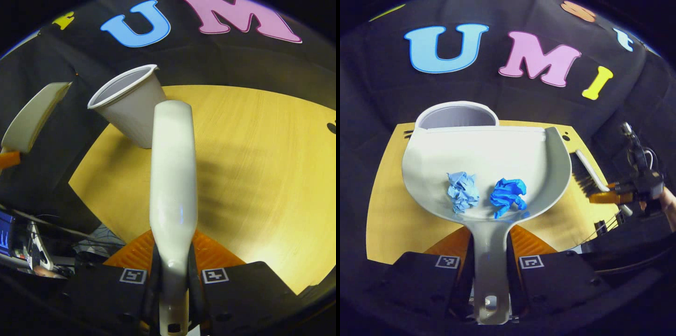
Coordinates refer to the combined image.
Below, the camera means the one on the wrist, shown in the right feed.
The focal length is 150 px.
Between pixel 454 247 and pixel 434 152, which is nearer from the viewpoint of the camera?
pixel 454 247

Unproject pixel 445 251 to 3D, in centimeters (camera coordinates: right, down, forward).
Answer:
(-4.1, 6.6, 8.0)

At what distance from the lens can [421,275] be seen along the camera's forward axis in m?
0.05

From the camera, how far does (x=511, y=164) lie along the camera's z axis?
16.5 cm

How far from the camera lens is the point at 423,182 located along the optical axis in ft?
0.46

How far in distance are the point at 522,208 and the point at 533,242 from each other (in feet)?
0.17

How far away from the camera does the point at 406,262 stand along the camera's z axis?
0.05m

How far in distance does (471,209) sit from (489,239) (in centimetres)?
5.0

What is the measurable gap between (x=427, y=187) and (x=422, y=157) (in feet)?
0.13

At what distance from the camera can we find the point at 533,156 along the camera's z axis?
17.1 centimetres

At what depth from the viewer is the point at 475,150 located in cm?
16.0

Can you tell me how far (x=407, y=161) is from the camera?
13.0 centimetres

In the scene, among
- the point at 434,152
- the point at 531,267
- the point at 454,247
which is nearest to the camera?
the point at 531,267

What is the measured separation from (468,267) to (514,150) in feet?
0.45

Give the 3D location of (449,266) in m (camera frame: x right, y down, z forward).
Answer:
(-0.029, 0.061, 0.059)

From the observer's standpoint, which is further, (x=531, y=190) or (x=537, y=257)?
(x=531, y=190)

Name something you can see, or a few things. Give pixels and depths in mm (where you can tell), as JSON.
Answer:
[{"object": "bench", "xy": [396, 224]}, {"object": "bin", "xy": [456, 115]}, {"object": "dustpan", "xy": [489, 163], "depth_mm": 161}]

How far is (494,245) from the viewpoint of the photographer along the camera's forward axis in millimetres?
101
